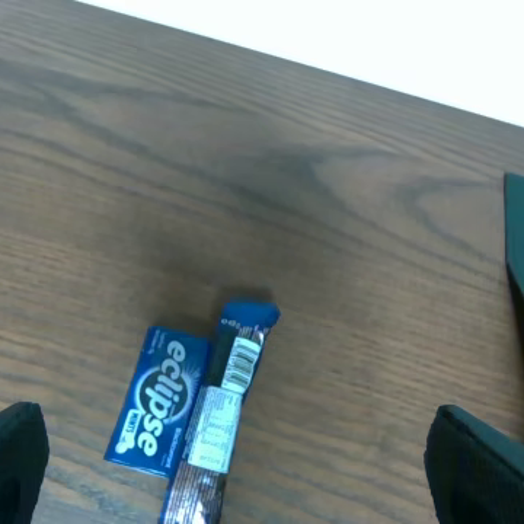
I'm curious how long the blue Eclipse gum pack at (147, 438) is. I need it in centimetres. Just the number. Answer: 7.4
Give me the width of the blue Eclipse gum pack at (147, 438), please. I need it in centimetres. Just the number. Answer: 3.6
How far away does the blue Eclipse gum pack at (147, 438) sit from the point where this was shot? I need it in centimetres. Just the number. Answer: 25.0
